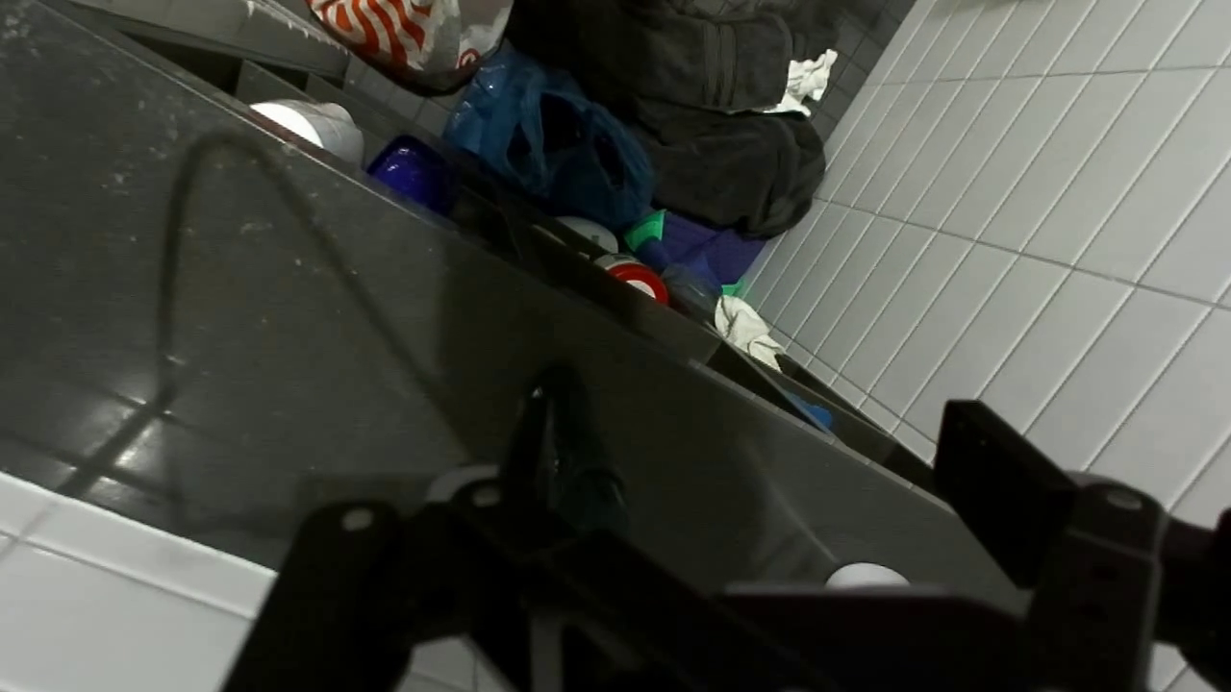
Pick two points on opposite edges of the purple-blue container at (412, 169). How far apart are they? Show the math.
Real size ~ 7.2 cm
Opposite edges: (383, 150), (457, 197)
Size in the image = sqrt((457 - 383)**2 + (197 - 150)**2) = 88 px
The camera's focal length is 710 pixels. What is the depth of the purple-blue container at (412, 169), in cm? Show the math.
Distance = focal length * real size / size in the image = 710 * 7.2 / 88 = 58.1 cm
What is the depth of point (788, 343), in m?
1.152
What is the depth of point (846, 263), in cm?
110.8
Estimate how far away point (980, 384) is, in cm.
77.6
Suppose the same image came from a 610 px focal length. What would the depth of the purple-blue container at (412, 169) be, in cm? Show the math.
Distance = focal length * real size / size in the image = 610 * 7.2 / 88 = 49.9 cm
